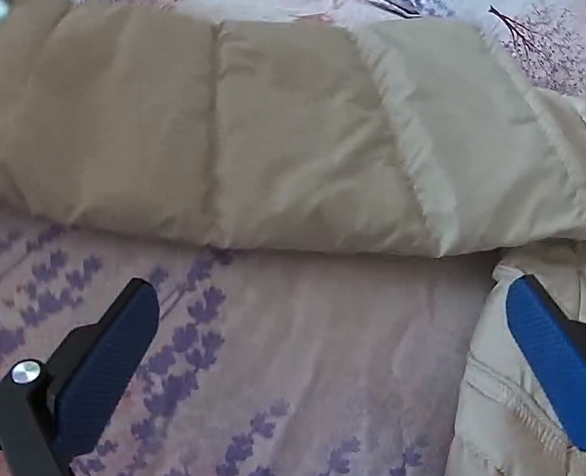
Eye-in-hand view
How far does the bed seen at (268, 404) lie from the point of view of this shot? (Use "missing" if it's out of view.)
Roughly 0.148 m
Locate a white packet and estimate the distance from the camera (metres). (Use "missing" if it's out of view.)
missing
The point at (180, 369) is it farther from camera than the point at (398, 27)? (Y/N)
N
